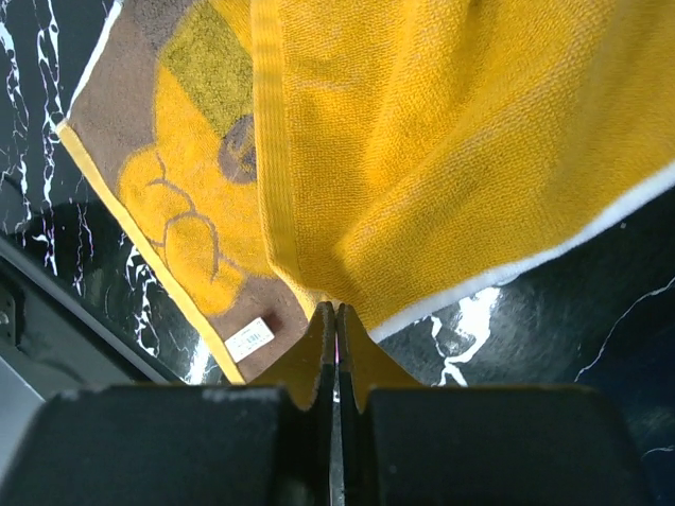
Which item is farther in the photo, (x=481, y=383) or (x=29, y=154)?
(x=29, y=154)

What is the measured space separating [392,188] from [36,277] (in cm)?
38.1

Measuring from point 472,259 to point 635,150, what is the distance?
6.5cm

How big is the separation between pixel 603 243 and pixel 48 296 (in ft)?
1.440

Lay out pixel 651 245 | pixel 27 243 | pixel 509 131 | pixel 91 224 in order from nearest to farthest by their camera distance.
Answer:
1. pixel 509 131
2. pixel 651 245
3. pixel 91 224
4. pixel 27 243

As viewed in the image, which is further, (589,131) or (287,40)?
(287,40)

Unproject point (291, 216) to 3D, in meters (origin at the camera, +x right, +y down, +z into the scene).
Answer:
(-0.019, -0.015, 0.169)

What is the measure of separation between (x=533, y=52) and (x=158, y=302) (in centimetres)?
28.2

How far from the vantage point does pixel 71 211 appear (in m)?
0.332

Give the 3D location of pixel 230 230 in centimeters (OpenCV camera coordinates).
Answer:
(-6.3, -1.3, 24.6)

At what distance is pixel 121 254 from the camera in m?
0.315

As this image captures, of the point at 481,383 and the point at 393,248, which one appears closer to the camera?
the point at 393,248

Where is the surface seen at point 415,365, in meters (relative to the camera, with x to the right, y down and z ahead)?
(0.041, 0.059, 0.218)

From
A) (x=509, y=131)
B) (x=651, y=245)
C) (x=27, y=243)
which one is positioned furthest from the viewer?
(x=27, y=243)

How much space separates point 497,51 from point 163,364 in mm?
308

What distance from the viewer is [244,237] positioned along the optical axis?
24.2cm

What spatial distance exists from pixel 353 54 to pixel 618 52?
0.092 meters

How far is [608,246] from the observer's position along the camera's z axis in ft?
0.535

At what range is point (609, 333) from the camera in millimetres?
170

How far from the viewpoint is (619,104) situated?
13.7 centimetres

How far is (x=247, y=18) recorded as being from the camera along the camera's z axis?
209 millimetres

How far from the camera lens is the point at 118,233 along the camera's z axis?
311 millimetres

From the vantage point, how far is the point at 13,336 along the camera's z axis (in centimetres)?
42.0
